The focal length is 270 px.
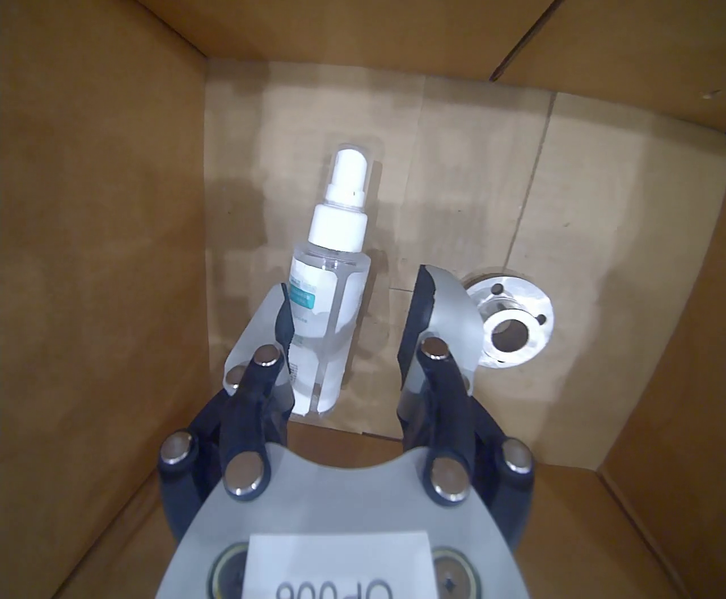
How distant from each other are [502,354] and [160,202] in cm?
19.1

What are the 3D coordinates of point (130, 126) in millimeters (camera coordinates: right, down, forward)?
(-90, -67, 105)

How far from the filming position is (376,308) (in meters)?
0.162

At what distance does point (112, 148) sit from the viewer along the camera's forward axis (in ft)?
0.326

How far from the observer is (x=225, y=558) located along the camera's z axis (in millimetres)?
46

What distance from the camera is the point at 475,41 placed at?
3.93 inches

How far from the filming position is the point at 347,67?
0.415ft

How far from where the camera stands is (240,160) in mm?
146

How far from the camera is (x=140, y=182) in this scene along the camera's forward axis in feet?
0.377

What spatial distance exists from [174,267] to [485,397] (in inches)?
7.83

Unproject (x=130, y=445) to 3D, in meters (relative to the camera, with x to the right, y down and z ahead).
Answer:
(-0.111, 0.077, 0.130)

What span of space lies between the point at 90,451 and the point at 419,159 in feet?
0.656

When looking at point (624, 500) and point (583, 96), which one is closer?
point (583, 96)

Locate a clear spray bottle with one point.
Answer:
(334, 255)

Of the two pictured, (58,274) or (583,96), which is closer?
(58,274)

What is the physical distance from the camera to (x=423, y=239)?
0.147 meters

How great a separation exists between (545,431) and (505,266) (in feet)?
0.391

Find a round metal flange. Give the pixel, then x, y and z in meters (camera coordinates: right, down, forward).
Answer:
(511, 329), at (0.088, 0.022, 0.148)

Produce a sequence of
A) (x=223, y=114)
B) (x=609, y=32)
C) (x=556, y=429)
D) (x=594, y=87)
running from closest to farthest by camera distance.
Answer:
(x=609, y=32), (x=594, y=87), (x=223, y=114), (x=556, y=429)
